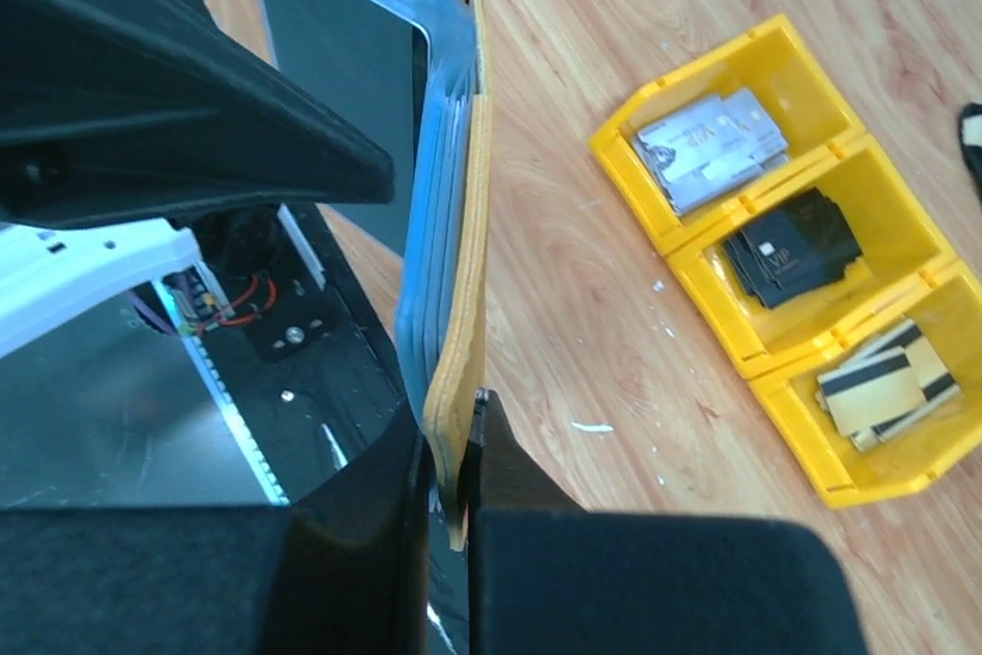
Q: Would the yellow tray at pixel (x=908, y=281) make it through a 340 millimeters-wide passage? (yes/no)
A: Yes
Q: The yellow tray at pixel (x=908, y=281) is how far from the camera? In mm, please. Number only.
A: 453
